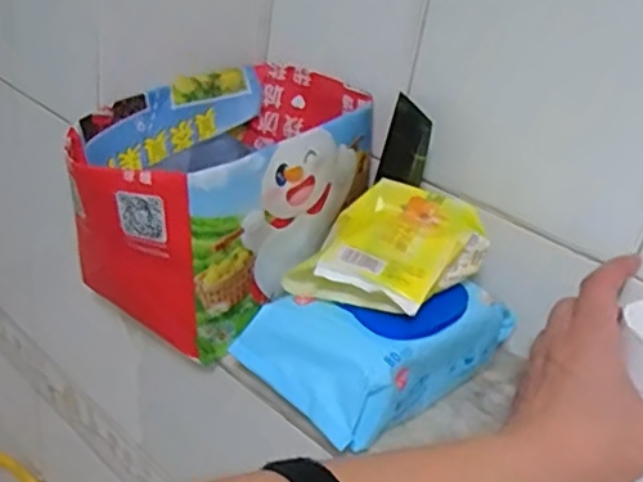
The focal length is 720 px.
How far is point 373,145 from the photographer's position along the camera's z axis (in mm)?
608

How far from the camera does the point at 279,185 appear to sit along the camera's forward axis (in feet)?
1.640

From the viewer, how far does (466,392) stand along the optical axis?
0.529m

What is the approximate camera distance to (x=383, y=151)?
0.606 m

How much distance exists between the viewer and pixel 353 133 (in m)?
0.548

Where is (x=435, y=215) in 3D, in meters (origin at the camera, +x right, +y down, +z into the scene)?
(0.079, -0.018, 0.530)

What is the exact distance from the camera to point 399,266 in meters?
0.471

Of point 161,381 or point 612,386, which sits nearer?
point 612,386

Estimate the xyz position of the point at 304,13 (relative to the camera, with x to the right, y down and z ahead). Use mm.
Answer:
(-18, -199, 640)

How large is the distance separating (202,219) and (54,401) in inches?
18.01

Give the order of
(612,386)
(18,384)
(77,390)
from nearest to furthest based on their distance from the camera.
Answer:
(612,386)
(77,390)
(18,384)

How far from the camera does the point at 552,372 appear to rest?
0.414 meters

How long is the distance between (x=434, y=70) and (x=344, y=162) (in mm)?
102

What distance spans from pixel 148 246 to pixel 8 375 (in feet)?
1.978

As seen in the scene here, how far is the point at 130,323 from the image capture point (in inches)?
25.24

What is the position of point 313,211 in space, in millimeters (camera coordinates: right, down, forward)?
(-8, -22, 543)

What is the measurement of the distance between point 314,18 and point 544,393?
381 mm

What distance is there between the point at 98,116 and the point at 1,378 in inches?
22.55

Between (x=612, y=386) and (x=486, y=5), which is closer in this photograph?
(x=612, y=386)

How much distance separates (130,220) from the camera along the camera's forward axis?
474mm

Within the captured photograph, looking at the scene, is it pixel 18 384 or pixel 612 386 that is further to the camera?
pixel 18 384

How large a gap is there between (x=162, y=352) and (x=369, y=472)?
1.122ft

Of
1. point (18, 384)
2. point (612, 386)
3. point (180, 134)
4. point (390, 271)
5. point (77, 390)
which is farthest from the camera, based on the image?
point (18, 384)
